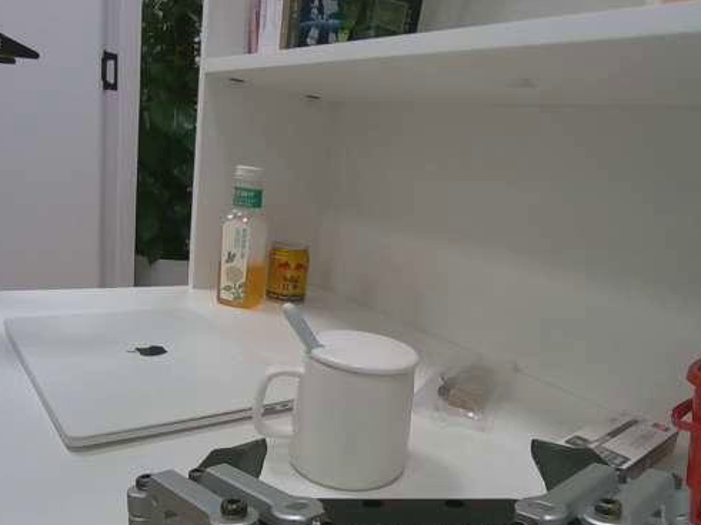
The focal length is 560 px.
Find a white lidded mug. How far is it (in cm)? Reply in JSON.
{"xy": [349, 414], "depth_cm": 38.9}
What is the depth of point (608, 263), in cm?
61.6
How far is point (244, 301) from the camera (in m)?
0.83
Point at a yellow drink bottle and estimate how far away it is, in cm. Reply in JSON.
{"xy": [244, 238], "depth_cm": 79.7}
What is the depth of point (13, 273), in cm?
199.9
